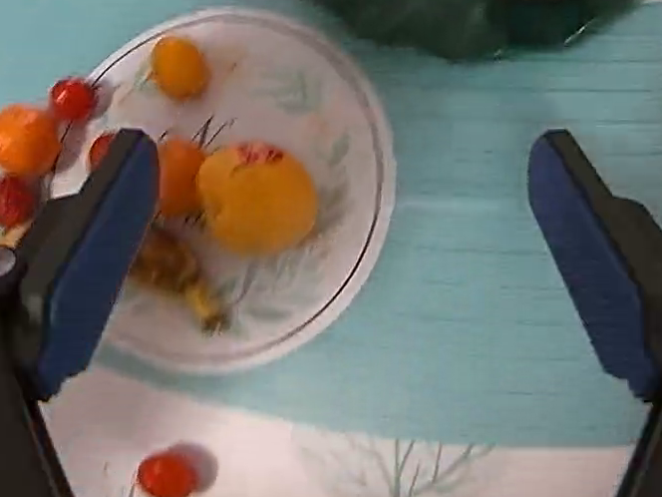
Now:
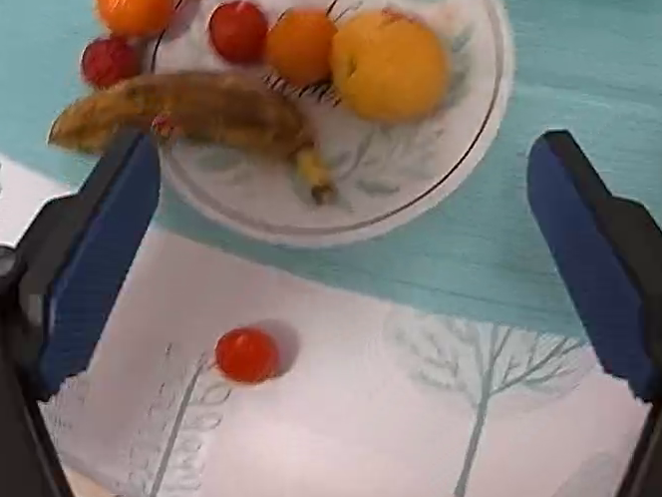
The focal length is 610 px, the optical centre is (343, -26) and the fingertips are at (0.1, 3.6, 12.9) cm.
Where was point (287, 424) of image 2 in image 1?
out of view
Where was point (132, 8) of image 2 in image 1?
[17, 150]
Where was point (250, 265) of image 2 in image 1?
[159, 393]
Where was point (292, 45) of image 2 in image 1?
[167, 175]
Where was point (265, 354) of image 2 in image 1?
[185, 474]
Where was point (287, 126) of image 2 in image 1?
[169, 262]
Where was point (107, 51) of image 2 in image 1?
[3, 191]
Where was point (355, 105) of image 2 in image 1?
[227, 239]
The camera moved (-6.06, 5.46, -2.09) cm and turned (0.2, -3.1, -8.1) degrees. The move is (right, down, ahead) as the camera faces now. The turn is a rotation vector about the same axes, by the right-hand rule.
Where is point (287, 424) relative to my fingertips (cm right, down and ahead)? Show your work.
Match in image 1: out of view, so can't triangulate
Depth ≈ 21.5 cm
Right of the camera ≈ -2.5 cm
Down from the camera ≈ 19.8 cm
Offset = (right, down, depth) − fingertips = (-2.5, 19.8, 21.5) − (0.1, 3.6, 12.9) = (-2.6, 16.2, 8.6) cm
If I closed now, would that point be between the fingertips? no
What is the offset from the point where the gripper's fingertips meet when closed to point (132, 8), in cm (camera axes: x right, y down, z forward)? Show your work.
Match in image 1: (17, 150)
Lens distortion: too large to triangulate
Depth ≈ 32.3 cm
Right of the camera ≈ -11.7 cm
Down from the camera ≈ 1.9 cm
Offset = (right, down, depth) − fingertips = (-11.7, 1.9, 32.3) − (0.1, 3.6, 12.9) = (-11.8, -1.7, 19.4) cm
If I closed now, would that point be between the fingertips? no
